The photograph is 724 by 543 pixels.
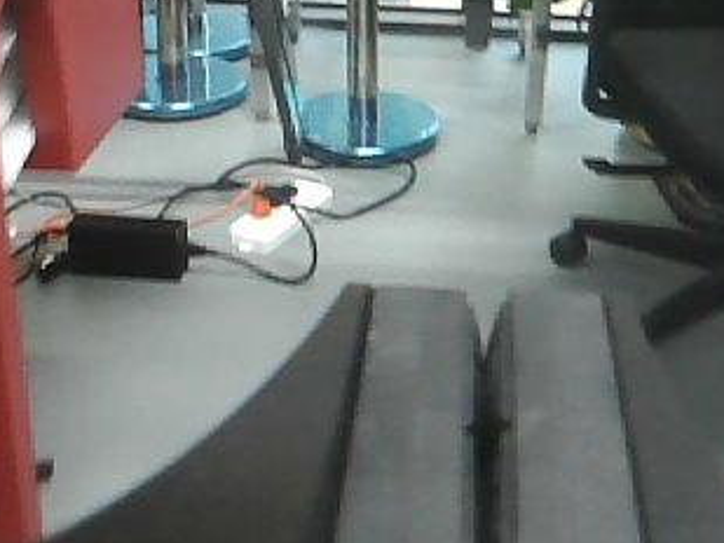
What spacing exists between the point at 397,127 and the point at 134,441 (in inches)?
37.47

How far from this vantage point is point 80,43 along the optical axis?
3.856ft

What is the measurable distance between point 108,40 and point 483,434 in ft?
3.99

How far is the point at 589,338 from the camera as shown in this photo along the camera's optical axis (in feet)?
0.36

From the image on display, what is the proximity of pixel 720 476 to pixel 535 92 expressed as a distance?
2.26 metres

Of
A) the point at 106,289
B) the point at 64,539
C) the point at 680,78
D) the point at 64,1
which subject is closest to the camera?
the point at 64,539

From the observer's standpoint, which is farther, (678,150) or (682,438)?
(678,150)

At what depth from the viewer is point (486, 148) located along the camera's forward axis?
2281mm

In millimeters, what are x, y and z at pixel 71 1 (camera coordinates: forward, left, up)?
(1142, 284, 266)

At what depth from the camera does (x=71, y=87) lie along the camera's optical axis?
116.4 cm

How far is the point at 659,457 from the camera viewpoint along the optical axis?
3.63 inches

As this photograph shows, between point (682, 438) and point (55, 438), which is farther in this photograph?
point (55, 438)

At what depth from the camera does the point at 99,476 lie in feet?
4.81

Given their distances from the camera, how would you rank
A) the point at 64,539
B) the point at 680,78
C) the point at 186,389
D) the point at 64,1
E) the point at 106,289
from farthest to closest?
1. the point at 106,289
2. the point at 186,389
3. the point at 680,78
4. the point at 64,1
5. the point at 64,539

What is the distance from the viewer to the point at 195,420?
155.4 centimetres

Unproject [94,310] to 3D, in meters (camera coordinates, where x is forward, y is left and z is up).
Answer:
(1.781, 0.392, -0.053)

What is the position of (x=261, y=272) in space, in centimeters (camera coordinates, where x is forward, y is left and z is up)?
(185.6, 15.6, 0.0)

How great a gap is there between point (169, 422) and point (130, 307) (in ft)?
0.96

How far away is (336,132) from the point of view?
2226 mm

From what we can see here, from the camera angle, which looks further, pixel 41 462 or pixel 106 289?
pixel 106 289

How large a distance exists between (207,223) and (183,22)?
0.62m

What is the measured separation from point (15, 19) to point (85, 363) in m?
0.69

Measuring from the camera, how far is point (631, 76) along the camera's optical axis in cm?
140.1
